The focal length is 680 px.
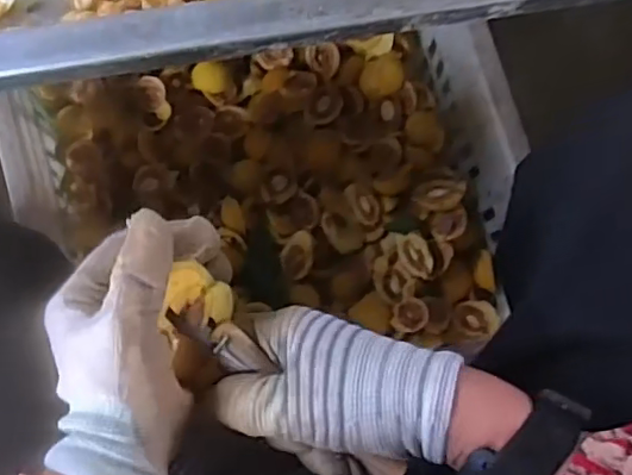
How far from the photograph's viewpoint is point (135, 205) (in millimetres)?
571

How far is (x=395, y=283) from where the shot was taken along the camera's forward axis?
0.55 metres

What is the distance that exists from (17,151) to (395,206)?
0.984ft

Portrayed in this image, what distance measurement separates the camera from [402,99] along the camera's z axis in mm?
584

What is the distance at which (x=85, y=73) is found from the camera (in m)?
0.31

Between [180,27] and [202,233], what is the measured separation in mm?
93

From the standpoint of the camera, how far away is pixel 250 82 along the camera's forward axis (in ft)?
2.01

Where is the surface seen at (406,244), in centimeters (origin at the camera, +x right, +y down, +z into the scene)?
(6.7, 0.8, 54.7)

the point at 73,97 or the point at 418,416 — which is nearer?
the point at 418,416

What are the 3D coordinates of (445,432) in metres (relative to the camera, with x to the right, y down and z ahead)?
(0.054, 0.084, 0.290)

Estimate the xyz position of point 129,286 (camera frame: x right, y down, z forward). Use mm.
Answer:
(-83, 22, 286)

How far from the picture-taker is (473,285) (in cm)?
57.4

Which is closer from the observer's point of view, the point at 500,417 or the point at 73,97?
the point at 500,417

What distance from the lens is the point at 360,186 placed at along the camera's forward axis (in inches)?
22.86

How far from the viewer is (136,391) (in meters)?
0.28

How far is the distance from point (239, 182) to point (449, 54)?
0.19m

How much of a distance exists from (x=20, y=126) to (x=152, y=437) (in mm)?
305

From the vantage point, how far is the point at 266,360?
32.0 centimetres

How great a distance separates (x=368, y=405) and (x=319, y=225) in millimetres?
297

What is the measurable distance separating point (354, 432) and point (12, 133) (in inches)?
13.50
